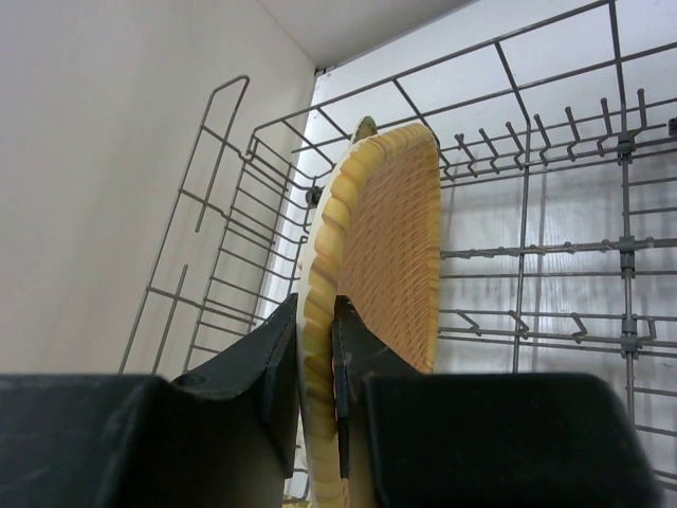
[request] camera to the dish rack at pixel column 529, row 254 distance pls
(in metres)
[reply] 0.443 m.
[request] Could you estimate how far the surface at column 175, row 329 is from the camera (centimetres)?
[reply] 57.0 cm.
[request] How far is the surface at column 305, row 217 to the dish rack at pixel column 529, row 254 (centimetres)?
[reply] 33.7 cm.
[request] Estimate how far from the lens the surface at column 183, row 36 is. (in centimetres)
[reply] 62.8 cm.
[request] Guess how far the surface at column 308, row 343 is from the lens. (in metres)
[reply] 0.111 m.
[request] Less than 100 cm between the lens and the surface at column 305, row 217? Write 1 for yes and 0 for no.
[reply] 1
